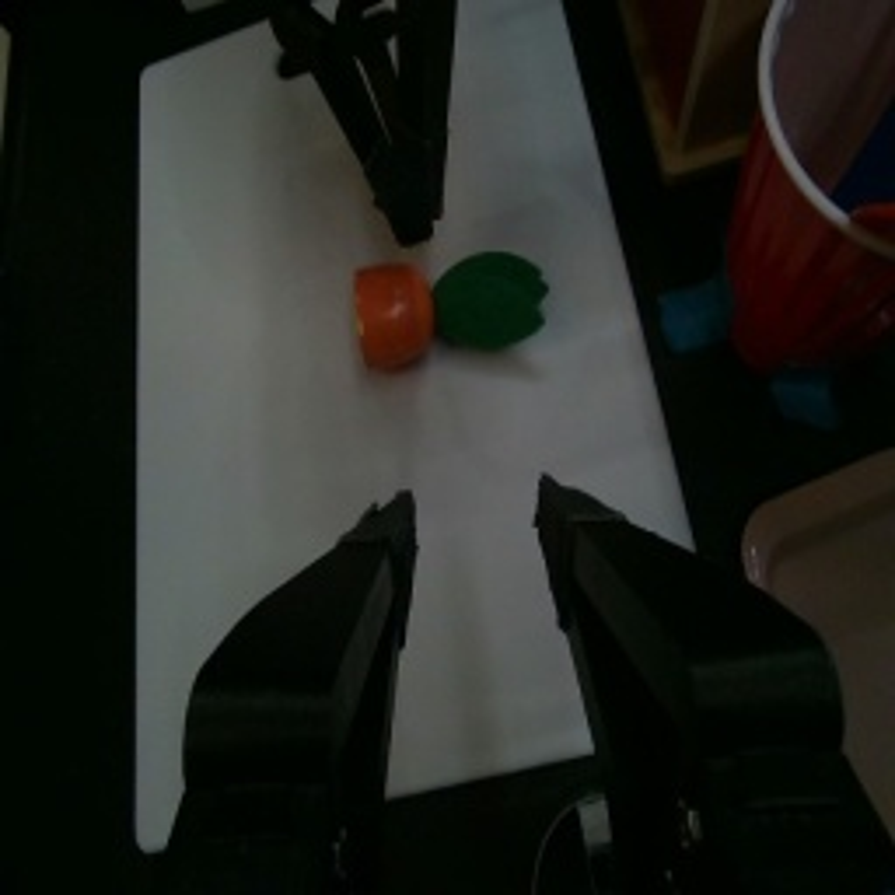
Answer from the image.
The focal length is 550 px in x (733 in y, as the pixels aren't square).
Q: Report the depth value at the carrot. I need it in m.
A: 0.263 meters
Q: Ignore everything else; how wide is the carrot, in m?
A: 0.035 meters
